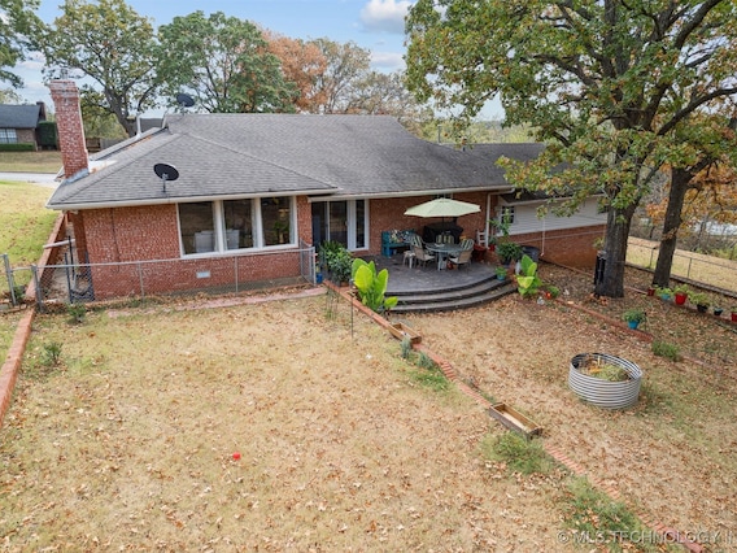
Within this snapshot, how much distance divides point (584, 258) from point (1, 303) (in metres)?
21.0

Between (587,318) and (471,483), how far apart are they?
8.59 meters

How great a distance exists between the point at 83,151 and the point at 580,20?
1504cm

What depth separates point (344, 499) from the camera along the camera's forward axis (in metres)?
6.10

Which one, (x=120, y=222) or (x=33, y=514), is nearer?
(x=33, y=514)

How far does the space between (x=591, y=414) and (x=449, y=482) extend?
3511 millimetres

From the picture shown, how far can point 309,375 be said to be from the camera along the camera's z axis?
9089 millimetres

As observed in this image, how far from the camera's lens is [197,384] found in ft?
28.4

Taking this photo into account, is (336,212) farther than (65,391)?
Yes

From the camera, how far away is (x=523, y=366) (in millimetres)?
10264

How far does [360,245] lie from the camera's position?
1704 centimetres

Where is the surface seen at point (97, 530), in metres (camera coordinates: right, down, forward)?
(-3.07, 2.88, 5.51)

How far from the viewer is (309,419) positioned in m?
7.74

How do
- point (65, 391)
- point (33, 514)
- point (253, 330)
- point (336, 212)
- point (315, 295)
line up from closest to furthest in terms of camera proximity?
point (33, 514)
point (65, 391)
point (253, 330)
point (315, 295)
point (336, 212)

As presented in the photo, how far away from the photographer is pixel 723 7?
10853mm

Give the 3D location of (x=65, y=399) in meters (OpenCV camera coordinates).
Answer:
(-4.99, 2.02, 8.00)

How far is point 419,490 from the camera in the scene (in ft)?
20.6

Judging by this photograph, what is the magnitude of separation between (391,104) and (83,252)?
34421 millimetres

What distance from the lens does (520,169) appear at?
13.6 metres

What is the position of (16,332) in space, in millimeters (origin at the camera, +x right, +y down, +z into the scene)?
(-7263, 1165, 10038)

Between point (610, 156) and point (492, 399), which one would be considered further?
point (610, 156)

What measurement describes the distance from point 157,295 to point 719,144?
48.0 feet

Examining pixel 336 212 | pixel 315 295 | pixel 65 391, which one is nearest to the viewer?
pixel 65 391
